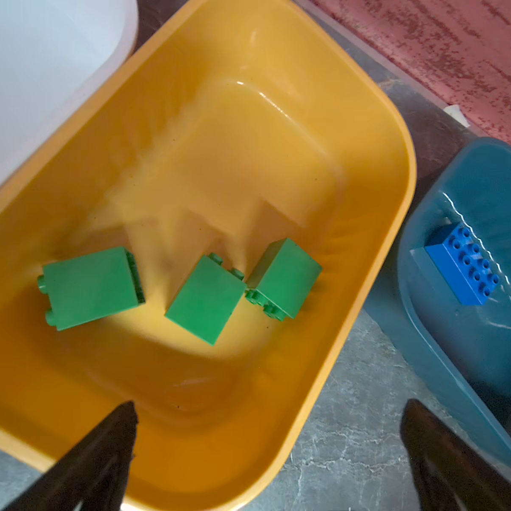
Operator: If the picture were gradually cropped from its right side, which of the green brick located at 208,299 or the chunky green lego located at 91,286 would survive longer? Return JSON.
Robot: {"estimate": "the chunky green lego"}
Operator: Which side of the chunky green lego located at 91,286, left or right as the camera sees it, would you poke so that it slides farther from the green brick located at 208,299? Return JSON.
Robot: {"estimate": "right"}
